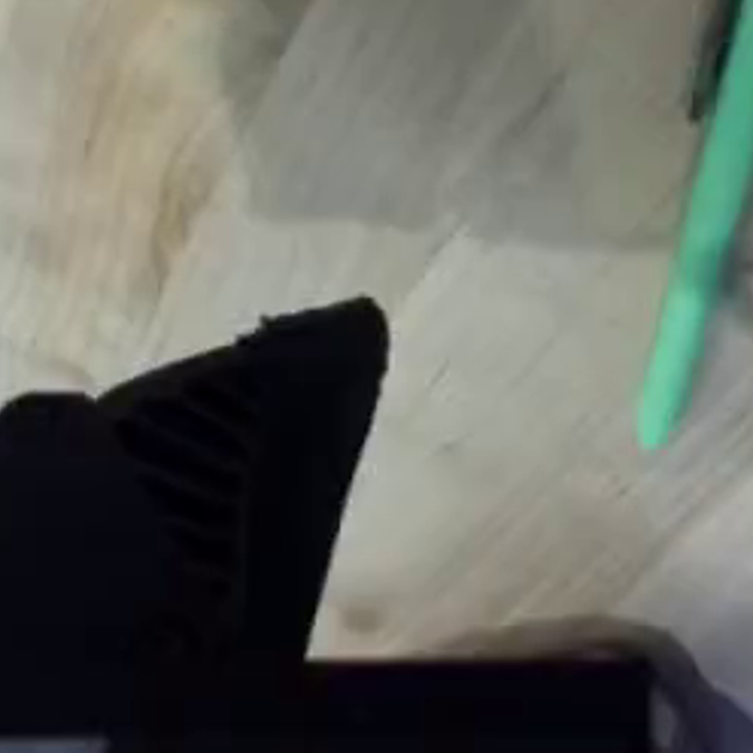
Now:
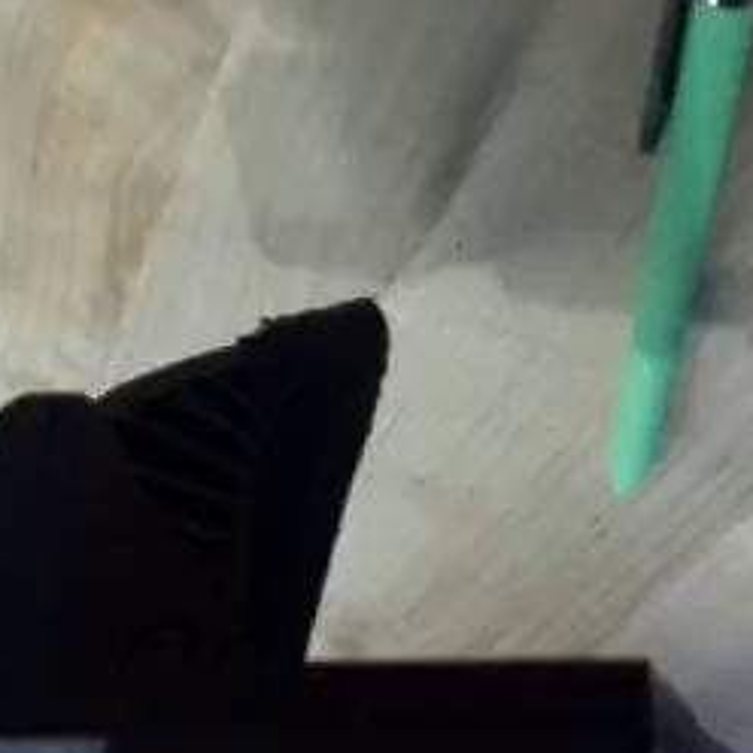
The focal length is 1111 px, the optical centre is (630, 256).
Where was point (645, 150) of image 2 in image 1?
[692, 118]
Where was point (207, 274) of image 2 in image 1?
[255, 249]
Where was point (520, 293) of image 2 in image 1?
[562, 258]
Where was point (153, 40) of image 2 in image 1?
[223, 21]
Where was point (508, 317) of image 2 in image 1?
[548, 282]
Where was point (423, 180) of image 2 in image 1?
[474, 153]
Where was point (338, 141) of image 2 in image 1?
[398, 115]
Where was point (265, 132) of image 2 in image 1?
[327, 108]
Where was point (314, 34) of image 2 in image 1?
[383, 14]
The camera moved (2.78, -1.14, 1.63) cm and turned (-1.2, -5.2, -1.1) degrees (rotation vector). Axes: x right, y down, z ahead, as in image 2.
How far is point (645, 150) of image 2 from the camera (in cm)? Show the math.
Match in image 1: (692, 118)
Lens distortion: small
Without the rotation = (692, 118) rotated by (1.2, 5.2, 1.1) degrees = (797, 95)
Parallax in x = 797 - 645 = 152 px
Pixels from centre = 797 - 630 = 167 px
Depth = (focal length * move right - pixels from centre * move ahead) / parallax = (1111 * 2.78 - 167 * 1.63) / 152 = (3088.58 - 272.21) / 152 = 2816.37 / 152 = 18.5 cm
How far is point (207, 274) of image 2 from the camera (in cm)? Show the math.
Match in image 1: (255, 249)
Lens distortion: small
Without the rotation = (255, 249) rotated by (1.2, 5.2, 1.1) degrees = (365, 220)
Parallax in x = 365 - 207 = 158 px
Pixels from centre = 365 - 630 = -265 px
Depth = (focal length * move right - pixels from centre * move ahead) / parallax = (1111 * 2.78 - (-265) * 1.63) / 158 = (3088.58 - (-431.95)) / 158 = 3520.53 / 158 = 22.3 cm
